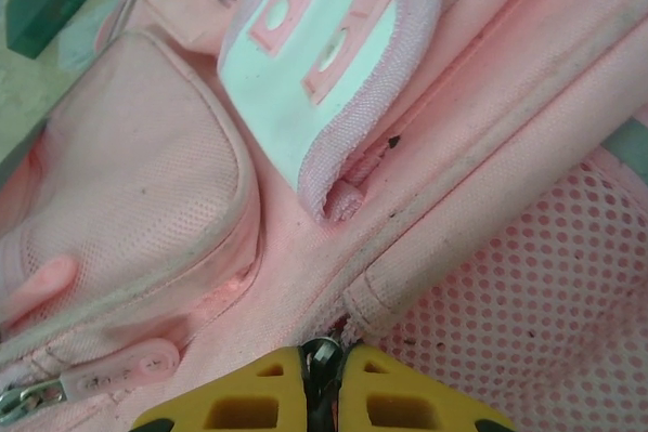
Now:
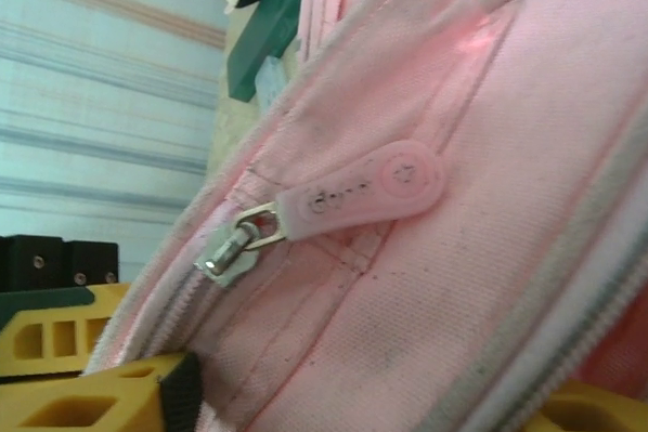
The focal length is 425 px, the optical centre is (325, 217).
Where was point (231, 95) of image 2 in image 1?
[10, 48]
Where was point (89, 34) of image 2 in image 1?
out of view
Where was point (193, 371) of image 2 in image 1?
on the gripper
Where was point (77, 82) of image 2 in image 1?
out of view
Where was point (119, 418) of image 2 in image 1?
on the gripper
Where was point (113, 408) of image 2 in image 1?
on the gripper
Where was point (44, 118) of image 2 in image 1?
out of view
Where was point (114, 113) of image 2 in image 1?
out of view
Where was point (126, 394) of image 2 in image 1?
on the gripper
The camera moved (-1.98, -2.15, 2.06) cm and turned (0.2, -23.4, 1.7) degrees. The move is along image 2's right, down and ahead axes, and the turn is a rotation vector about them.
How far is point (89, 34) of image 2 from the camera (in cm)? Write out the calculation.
Match in image 1: out of view, so can't triangulate
Estimated depth ~ 64.1 cm
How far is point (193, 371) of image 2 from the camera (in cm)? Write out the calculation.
Match in image 1: it moves with the camera, so can't triangulate
Estimated depth ~ 9.0 cm
